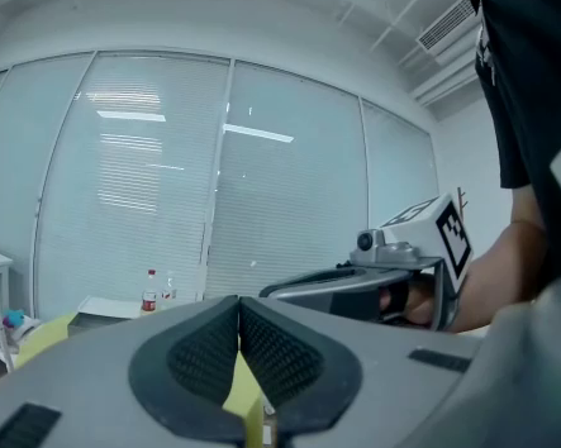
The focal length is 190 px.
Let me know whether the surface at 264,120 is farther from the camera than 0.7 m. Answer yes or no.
yes
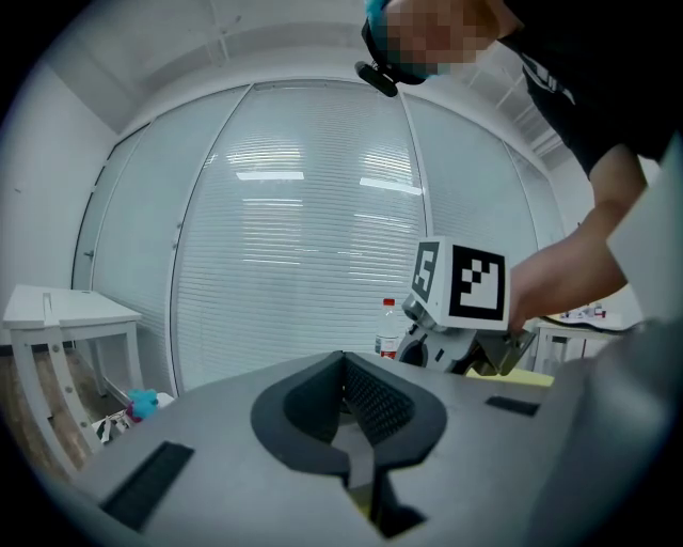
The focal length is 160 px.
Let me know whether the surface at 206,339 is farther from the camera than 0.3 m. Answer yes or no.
yes
